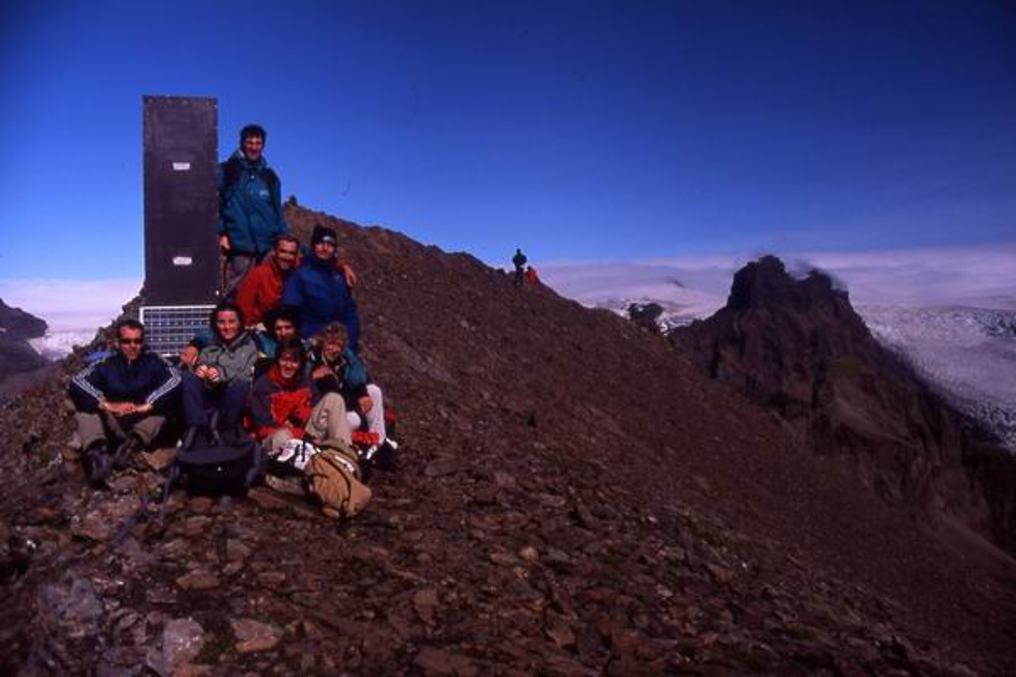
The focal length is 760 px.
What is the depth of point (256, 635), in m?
4.223
